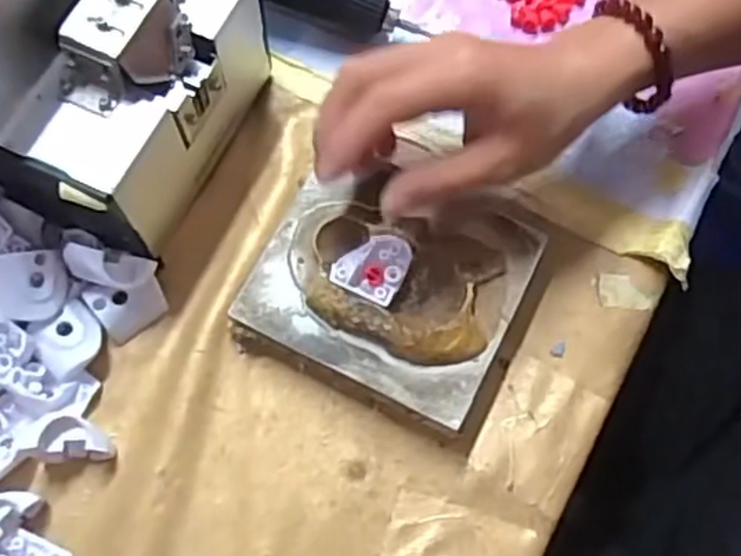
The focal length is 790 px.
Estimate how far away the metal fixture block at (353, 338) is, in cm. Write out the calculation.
Edge pixels: (278, 226), (519, 346)
Real size ≈ 12.7 cm
Size in the image = √((519 − 278)² + (346 − 226)²) = 269 px
Depth = focal length × real size / size in the image = 790 × 12.7 / 269 = 37.3 cm
